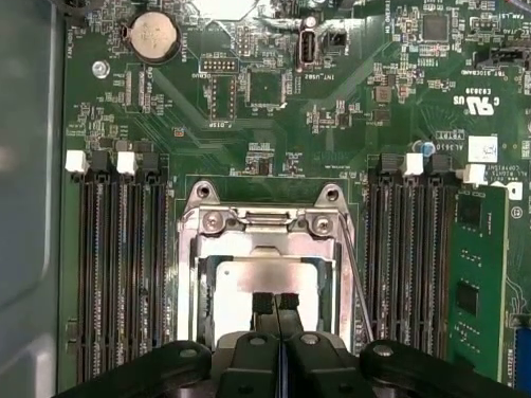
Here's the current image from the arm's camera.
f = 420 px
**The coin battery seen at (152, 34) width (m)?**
I'd estimate 0.021 m.

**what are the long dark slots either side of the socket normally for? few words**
Holding memory (RAM) modules

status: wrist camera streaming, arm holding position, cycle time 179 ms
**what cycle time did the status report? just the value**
179 ms

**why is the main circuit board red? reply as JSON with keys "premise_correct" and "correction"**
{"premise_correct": false, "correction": "The main circuit board is green, not red."}

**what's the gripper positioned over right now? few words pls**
The metal CPU socket

